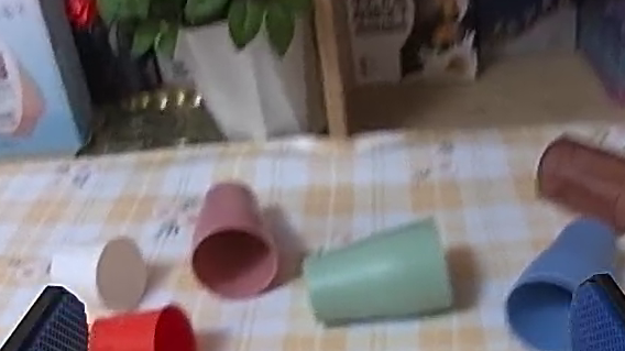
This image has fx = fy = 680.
In photo terms, if a rope tied to the red cup at (146,348) is pulled leftwards, does the red cup at (146,348) move toward the centre or away from the centre?
(A) away from the centre
(B) toward the centre
-> (A) away from the centre
A person facing toward the camera: which side of the light green cup at (391,273) is the pink cup at (232,223) on for them, left or right?
(A) right
(B) left
-> (A) right
Suppose a sheet of paper hides the photo's right half. Would most of the blue cup at (538,308) be hidden?
(A) yes
(B) no
-> (A) yes
If the image's left-right axis were reversed, which side of the light green cup at (391,273) would the red cup at (146,348) be on: right or left?
(A) right
(B) left
-> (A) right
If the pink cup at (232,223) tows the copper cup at (599,184) behind it, which way is the pair heading in the image, right or left?
(A) right
(B) left
-> (B) left
